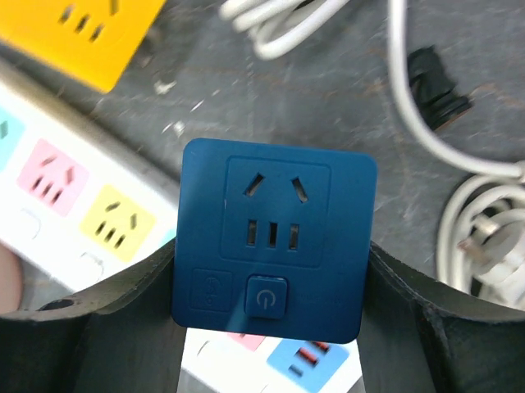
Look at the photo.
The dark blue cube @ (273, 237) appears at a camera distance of 10.6 cm.
